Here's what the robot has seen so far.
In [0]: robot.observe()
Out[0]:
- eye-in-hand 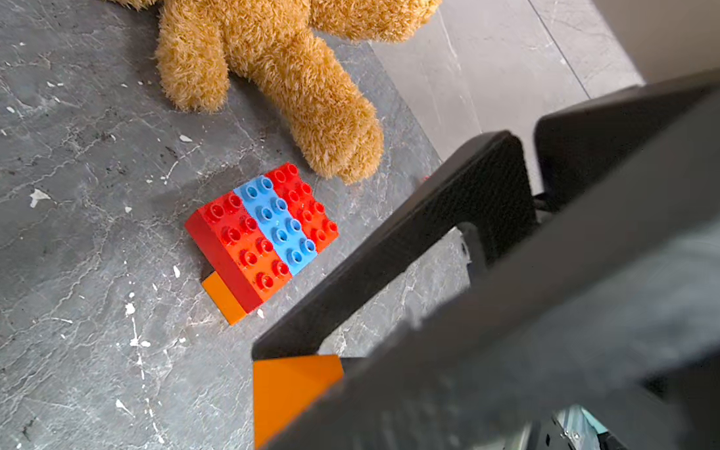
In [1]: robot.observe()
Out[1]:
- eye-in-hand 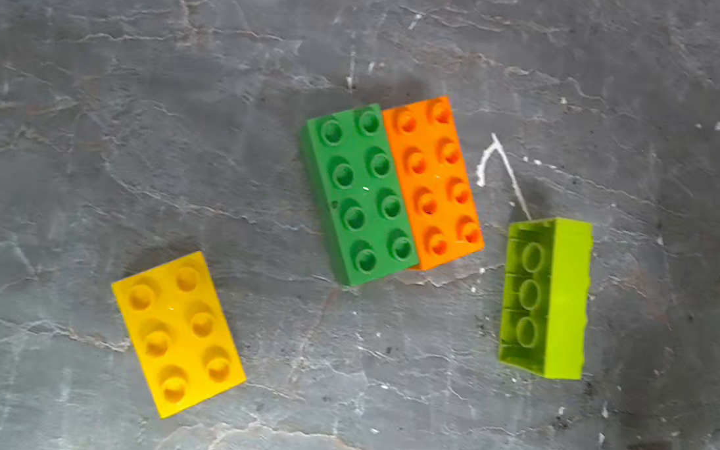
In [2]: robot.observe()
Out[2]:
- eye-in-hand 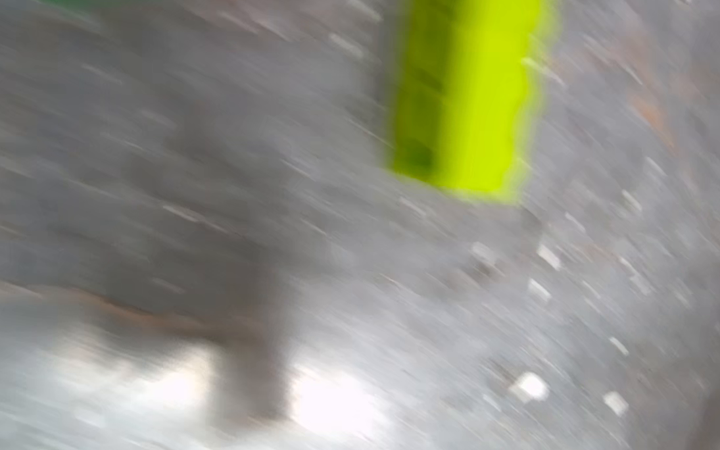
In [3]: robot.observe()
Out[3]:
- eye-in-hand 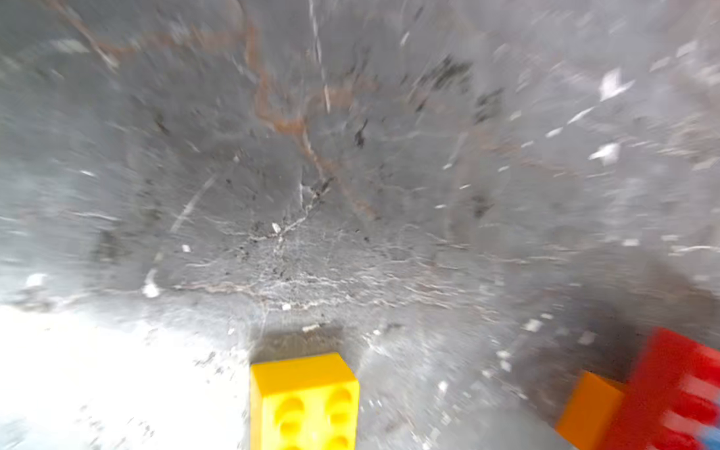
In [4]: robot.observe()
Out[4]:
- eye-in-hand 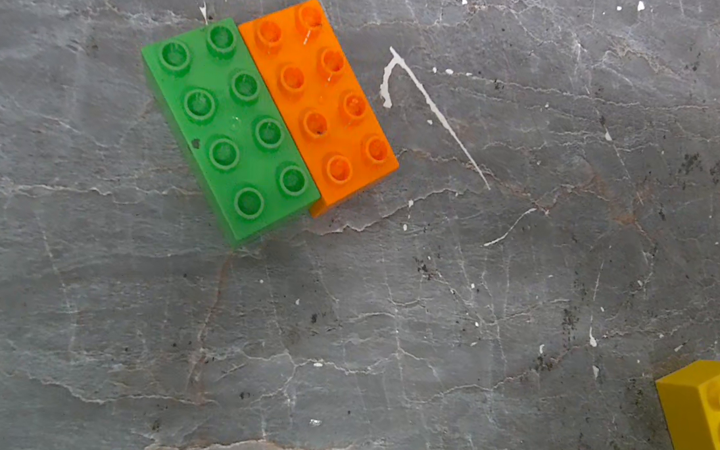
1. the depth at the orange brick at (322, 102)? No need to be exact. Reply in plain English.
I'd say 15 cm.
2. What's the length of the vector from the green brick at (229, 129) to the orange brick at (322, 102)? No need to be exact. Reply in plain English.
It's about 3 cm.
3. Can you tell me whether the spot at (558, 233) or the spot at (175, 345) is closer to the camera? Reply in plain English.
Looks like the spot at (175, 345).
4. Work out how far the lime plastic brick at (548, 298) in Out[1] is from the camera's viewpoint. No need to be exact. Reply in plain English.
19 cm, roughly.
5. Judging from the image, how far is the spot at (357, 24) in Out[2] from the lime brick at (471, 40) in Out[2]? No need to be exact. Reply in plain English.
About 3 cm.
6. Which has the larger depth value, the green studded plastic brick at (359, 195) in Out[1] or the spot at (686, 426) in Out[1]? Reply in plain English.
I'd go with the spot at (686, 426) in Out[1].
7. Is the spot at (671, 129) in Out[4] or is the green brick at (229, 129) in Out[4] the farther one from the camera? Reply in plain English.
The spot at (671, 129) in Out[4] is deeper.
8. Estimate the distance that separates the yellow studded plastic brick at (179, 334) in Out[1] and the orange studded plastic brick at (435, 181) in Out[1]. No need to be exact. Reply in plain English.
I'd say 12 cm.
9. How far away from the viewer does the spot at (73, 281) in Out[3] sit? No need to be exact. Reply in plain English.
Its depth is about 12 cm.
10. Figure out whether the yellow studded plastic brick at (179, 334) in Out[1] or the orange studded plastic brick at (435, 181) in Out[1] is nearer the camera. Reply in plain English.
The yellow studded plastic brick is in front.
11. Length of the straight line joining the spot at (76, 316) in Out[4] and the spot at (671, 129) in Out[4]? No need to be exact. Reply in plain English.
They're about 28 cm apart.
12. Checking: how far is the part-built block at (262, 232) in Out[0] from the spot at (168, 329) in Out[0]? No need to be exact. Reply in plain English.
Somewhere around 8 cm.
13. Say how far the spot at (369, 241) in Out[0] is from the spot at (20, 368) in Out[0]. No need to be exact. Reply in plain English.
Approximately 19 cm.
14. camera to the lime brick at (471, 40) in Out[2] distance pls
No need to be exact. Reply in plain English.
I'd say 10 cm.
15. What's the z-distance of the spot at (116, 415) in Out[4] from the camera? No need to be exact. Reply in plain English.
It's 13 cm away.
